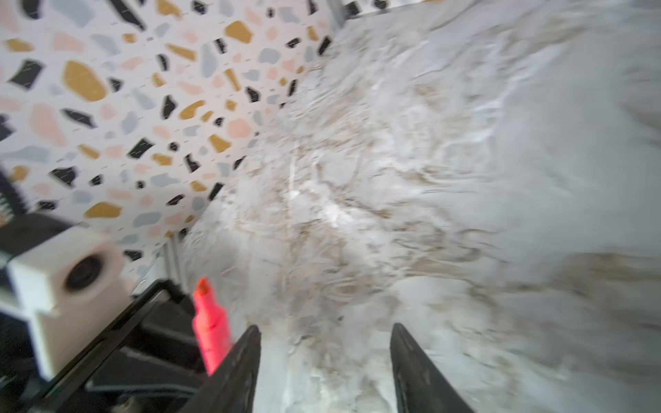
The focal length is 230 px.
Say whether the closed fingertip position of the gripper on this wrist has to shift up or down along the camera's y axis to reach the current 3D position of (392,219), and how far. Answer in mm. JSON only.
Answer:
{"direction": "up", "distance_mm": 33}

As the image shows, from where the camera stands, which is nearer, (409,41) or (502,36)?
(502,36)

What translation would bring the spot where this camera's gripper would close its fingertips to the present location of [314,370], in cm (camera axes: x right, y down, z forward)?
(-1.1, 12.2, 16.1)

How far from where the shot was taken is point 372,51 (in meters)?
0.48

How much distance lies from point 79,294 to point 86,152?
541 millimetres

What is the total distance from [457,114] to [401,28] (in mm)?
271

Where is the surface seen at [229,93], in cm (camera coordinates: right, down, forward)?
(-24.2, -26.2, 58.6)

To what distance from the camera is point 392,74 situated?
0.41 m

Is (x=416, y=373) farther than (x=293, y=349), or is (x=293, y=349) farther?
(x=293, y=349)

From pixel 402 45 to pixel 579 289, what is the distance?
16.75 inches

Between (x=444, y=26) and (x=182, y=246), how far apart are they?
69.1cm

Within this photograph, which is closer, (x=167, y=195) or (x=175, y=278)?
(x=175, y=278)

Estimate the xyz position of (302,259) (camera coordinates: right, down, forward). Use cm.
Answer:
(-3.3, 7.5, 33.6)

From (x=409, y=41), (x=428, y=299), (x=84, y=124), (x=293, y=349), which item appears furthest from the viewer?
(x=84, y=124)

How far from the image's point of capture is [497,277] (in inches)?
8.01

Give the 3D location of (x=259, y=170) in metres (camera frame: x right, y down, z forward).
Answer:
(-0.150, -0.072, 0.526)

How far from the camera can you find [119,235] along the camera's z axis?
0.57 m

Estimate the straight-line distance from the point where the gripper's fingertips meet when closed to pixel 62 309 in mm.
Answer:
128

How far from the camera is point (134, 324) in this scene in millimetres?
156

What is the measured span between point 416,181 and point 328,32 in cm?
58.1

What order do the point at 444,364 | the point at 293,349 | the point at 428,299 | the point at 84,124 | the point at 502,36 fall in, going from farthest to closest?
the point at 84,124
the point at 502,36
the point at 293,349
the point at 428,299
the point at 444,364

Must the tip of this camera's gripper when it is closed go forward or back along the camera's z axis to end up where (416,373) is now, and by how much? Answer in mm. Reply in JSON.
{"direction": "back", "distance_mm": 26}

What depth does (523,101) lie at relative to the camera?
0.26m

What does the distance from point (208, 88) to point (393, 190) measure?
513mm

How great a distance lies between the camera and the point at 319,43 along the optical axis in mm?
663

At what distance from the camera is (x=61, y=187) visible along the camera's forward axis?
1.581 ft

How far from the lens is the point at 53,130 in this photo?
0.45 m
